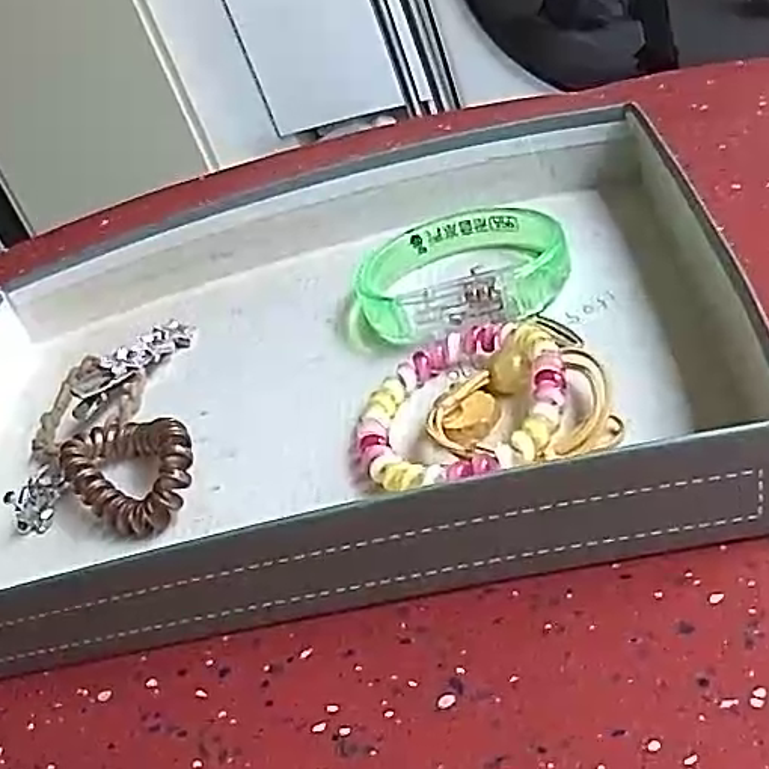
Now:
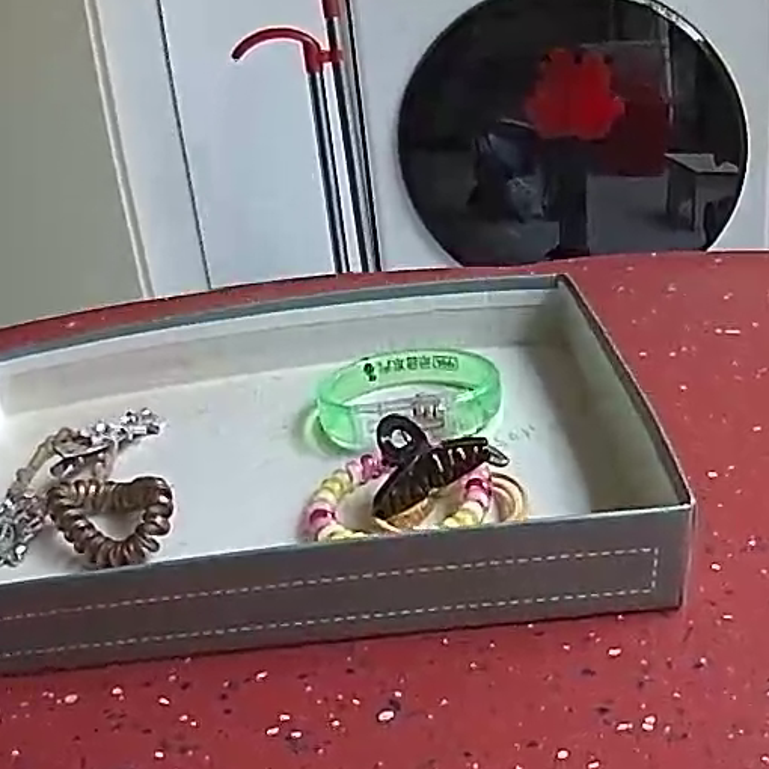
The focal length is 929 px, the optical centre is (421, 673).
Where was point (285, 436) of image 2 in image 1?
[329, 334]
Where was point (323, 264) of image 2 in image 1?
[389, 95]
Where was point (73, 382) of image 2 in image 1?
[99, 296]
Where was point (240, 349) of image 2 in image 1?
[273, 232]
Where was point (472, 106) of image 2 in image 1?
out of view
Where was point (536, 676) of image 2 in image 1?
[622, 636]
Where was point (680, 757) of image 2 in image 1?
out of view
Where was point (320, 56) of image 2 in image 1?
out of view
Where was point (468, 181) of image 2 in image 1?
out of view
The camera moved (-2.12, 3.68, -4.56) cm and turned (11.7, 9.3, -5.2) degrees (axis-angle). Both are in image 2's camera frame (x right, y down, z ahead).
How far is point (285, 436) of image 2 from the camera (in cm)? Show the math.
In image 1: (329, 334)
Lens distortion: too large to triangulate
Depth by eye ≈ 36.7 cm
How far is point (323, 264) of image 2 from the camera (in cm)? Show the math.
In image 1: (389, 95)
Lens distortion: too large to triangulate
Depth by eye ≈ 129.5 cm
